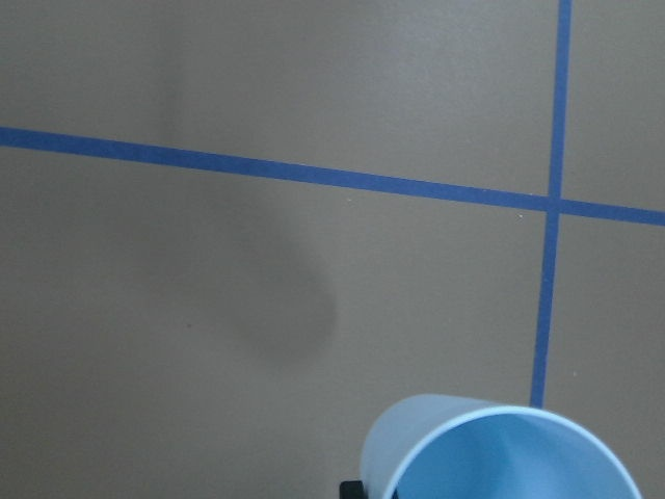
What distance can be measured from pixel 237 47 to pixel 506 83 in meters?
0.17

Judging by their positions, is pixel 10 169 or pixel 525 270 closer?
pixel 10 169

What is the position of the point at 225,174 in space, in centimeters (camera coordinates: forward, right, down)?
(28.0, -6.2, -4.5)

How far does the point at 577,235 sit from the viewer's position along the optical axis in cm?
32.9

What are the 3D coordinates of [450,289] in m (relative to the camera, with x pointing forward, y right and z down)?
(0.310, 0.076, 0.024)

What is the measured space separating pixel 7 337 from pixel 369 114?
0.24 metres

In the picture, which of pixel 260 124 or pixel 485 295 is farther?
pixel 485 295

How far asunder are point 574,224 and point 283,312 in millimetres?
206

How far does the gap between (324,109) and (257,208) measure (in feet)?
0.24

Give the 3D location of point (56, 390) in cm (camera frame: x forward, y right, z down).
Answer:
(26.2, -15.0, 7.6)

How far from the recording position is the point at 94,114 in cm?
26.5

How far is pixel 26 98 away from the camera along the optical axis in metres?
0.26

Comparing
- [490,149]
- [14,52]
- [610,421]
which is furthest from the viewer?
[610,421]

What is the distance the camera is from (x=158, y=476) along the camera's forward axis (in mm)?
273

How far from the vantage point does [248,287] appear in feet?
0.93

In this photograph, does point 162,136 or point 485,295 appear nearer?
point 162,136

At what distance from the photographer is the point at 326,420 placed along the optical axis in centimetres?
29.4

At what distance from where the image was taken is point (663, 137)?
1.128 feet

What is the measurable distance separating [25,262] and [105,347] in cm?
6.2

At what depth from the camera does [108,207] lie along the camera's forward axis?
267 millimetres

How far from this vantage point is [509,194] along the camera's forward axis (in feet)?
1.04

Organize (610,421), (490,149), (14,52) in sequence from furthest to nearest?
1. (610,421)
2. (490,149)
3. (14,52)

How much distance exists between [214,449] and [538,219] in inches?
9.88
